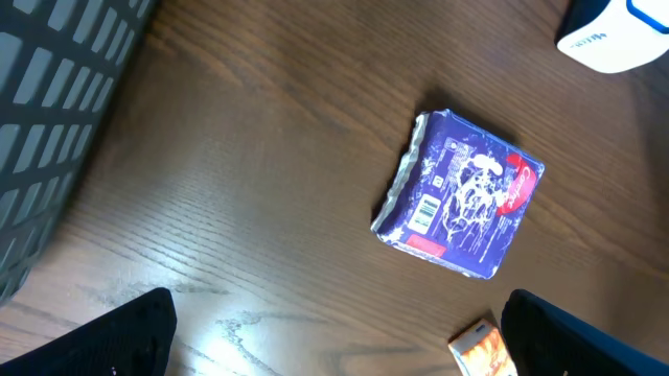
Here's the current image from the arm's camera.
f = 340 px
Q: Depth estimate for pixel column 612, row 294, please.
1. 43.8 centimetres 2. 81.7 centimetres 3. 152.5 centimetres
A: 1
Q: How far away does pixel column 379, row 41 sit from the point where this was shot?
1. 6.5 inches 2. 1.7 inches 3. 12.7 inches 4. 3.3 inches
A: 3
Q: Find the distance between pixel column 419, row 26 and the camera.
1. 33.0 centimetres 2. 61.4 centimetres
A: 1
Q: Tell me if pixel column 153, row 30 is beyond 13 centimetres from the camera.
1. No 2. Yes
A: 2
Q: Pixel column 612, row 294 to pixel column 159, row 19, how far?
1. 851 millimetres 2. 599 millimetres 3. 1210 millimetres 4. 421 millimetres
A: 2
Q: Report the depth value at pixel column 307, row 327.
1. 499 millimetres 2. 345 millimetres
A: 2
